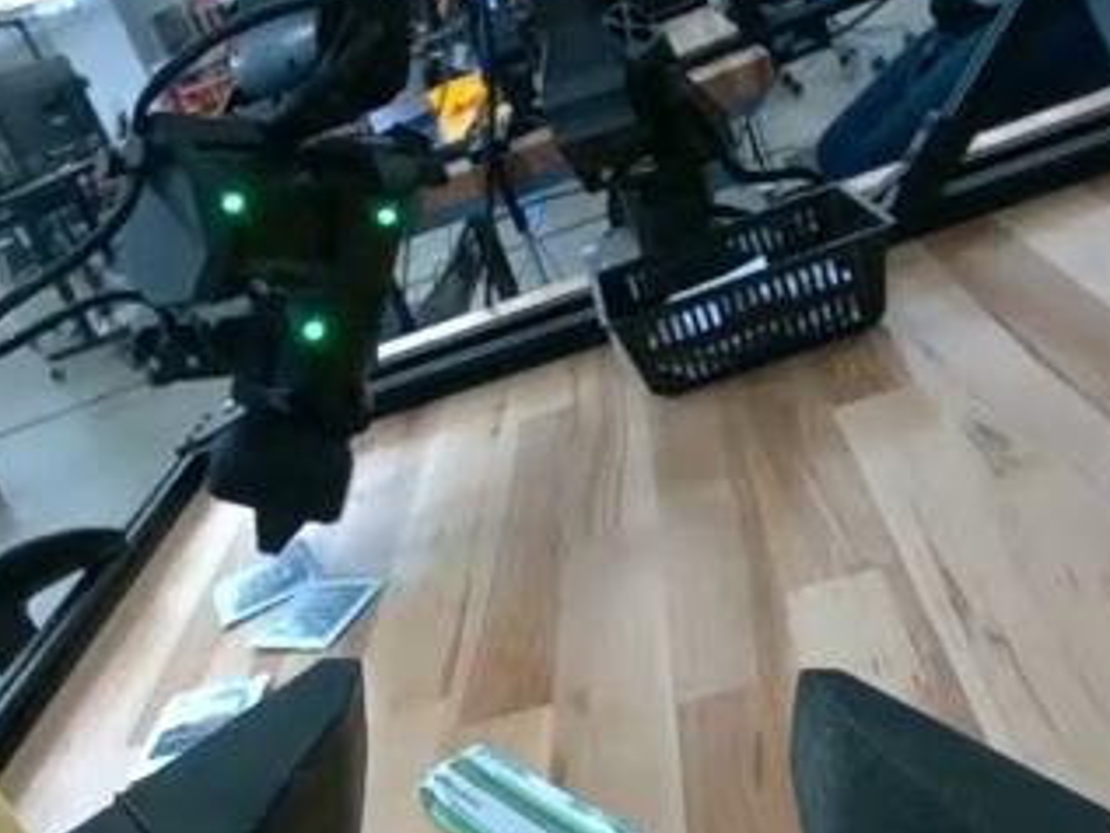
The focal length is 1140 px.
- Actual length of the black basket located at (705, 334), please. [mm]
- 153 millimetres
